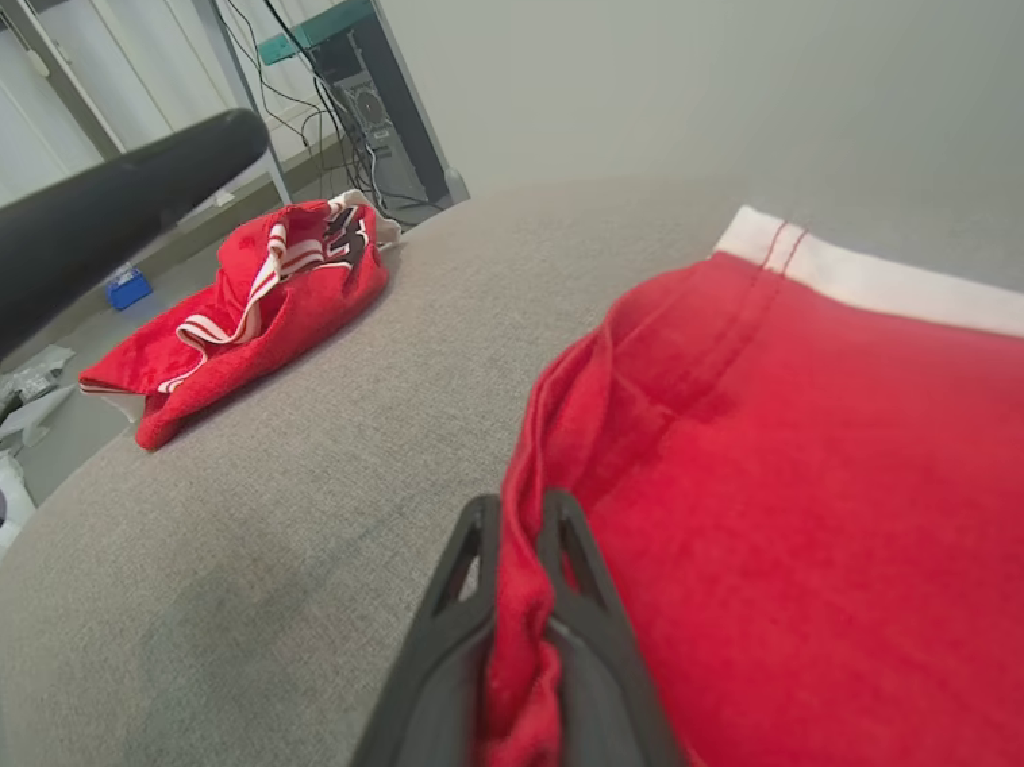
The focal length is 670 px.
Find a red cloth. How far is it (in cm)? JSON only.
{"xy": [297, 261], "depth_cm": 39.0}
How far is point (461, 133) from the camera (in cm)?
104.2
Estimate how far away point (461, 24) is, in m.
0.884
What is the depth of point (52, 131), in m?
2.522
